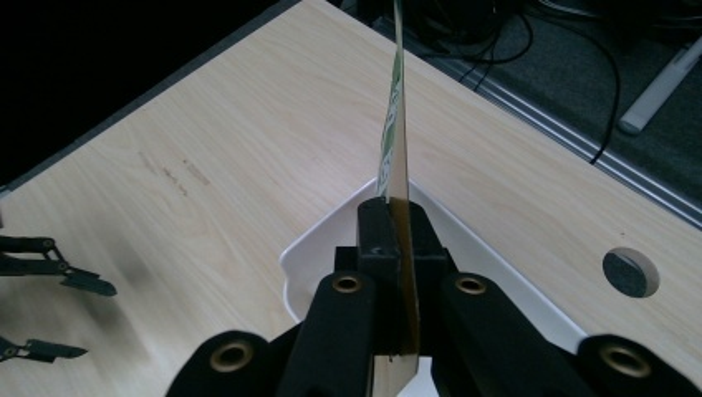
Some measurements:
[request] Compared with the spot at (x=100, y=306), is the spot at (x=671, y=58) farther from the camera? Format: JSON
[reply] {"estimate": true}
[request] depth from camera for the spot at (x=86, y=320)
I need it in m. Format: JSON
[reply] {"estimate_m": 0.354}
[request] How much extra distance from the camera does the spot at (x=585, y=111) have compared with the spot at (x=254, y=55) in m? Format: JSON
[reply] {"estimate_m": 0.727}
[request] Can you see whether the spot at (x=548, y=265) or the spot at (x=290, y=114) is farther from the camera? Format: JSON
[reply] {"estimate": "spot at (x=290, y=114)"}
[request] What's the distance between the spot at (x=290, y=114) and the spot at (x=254, y=55) in m? Format: JSON
[reply] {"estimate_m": 0.124}
